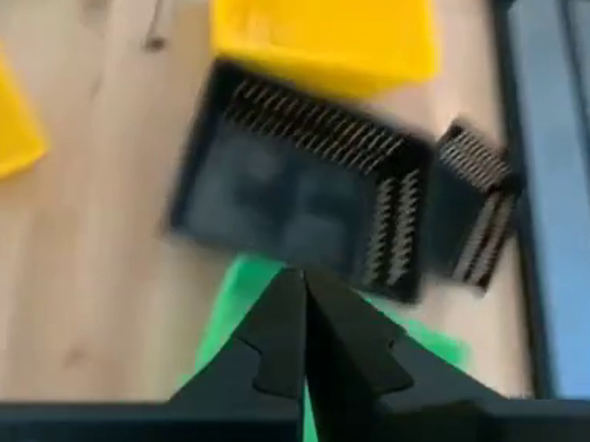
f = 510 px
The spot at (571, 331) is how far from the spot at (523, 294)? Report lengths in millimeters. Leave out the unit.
1322

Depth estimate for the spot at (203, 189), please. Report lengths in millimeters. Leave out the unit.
334

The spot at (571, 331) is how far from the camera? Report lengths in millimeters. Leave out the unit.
1745

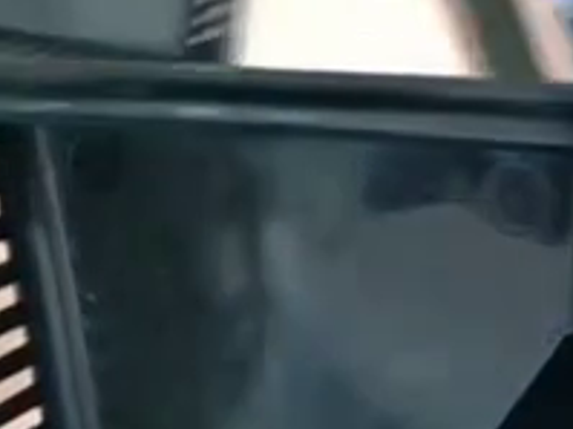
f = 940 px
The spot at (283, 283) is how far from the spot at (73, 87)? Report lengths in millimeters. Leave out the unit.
92

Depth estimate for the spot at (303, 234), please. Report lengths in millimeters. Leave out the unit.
173

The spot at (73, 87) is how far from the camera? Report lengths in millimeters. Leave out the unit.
91

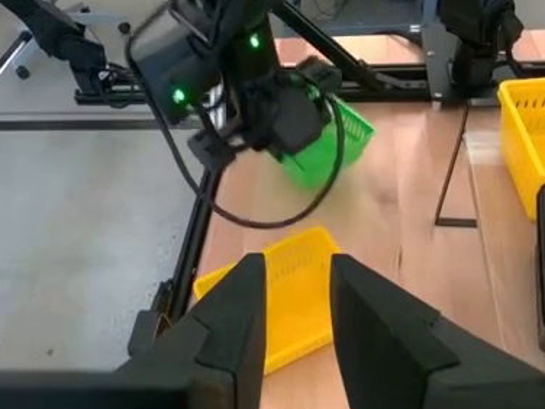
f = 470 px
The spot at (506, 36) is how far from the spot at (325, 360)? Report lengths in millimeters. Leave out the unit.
486

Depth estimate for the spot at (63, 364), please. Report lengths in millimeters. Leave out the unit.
1394

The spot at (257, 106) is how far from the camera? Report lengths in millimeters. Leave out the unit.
448

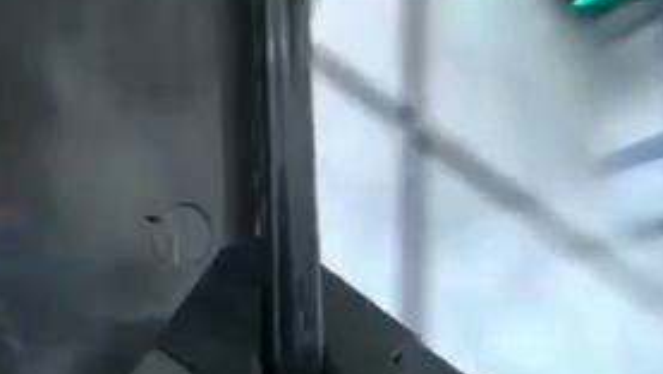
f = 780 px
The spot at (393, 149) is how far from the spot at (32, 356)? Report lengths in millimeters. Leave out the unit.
2082

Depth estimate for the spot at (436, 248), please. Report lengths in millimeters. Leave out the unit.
2226

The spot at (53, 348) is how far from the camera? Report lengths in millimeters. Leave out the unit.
178

